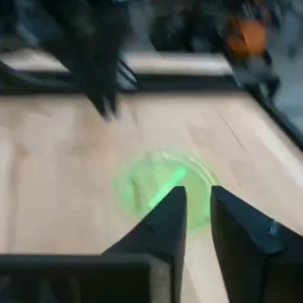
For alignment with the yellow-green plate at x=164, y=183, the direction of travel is left.
